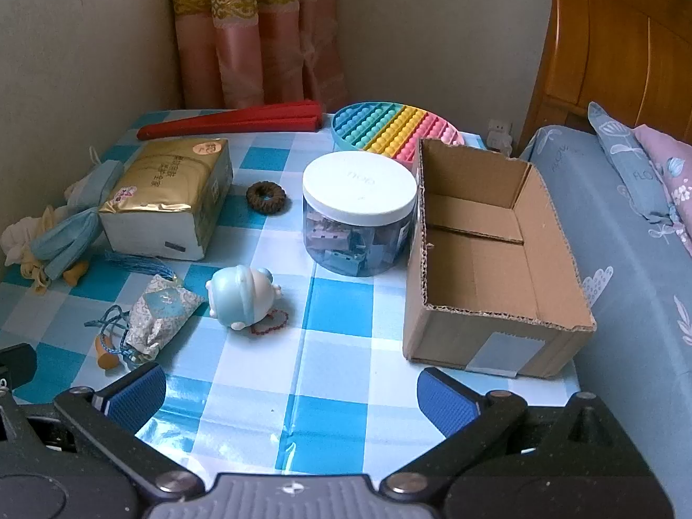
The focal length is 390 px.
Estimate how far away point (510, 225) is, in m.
0.380
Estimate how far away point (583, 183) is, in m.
0.703
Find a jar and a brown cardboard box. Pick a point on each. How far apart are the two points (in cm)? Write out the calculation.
Jar: pixel (360, 197), depth: about 30.5 cm
Brown cardboard box: pixel (494, 297), depth: about 31.8 cm
Gap across the image: about 15.1 cm
Depth gap = 31.8 - 30.5 = 1.3 cm
Straight-line distance = sqrt(gap across the image^2 + depth gap^2) = sqrt(15.1^2 + 1.3^2) = 15.2 cm
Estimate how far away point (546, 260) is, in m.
0.302
